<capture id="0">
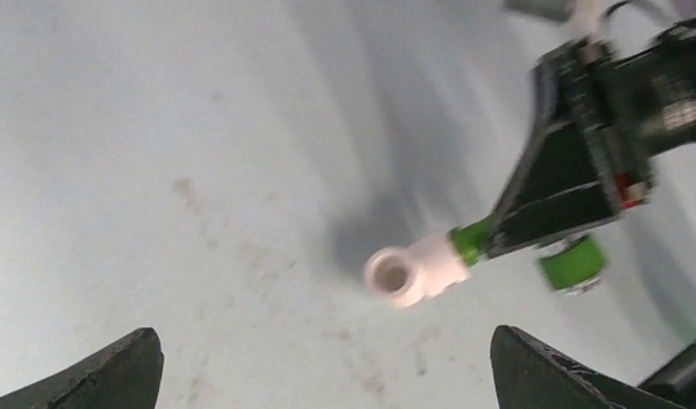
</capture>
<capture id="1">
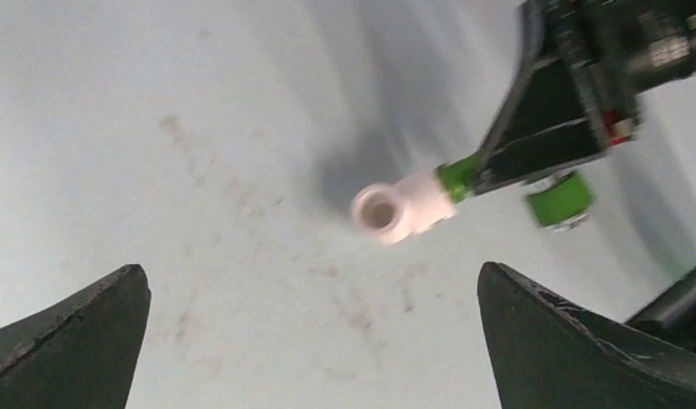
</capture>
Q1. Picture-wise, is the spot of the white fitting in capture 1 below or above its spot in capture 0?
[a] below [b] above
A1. b

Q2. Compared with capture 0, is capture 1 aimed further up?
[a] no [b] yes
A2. a

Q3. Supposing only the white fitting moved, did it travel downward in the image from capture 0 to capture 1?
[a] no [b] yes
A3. a

